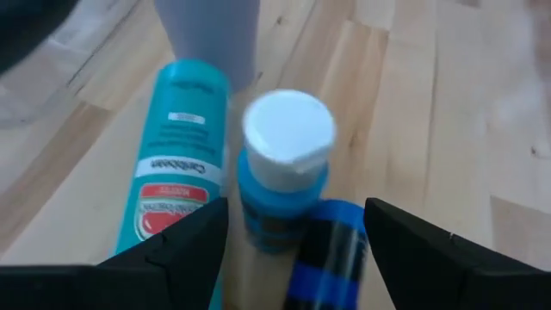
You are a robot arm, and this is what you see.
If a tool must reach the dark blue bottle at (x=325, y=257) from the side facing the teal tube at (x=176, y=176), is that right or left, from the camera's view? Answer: left
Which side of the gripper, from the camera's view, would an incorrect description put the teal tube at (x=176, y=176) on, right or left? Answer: right
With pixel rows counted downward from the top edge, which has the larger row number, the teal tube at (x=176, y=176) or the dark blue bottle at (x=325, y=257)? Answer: the dark blue bottle
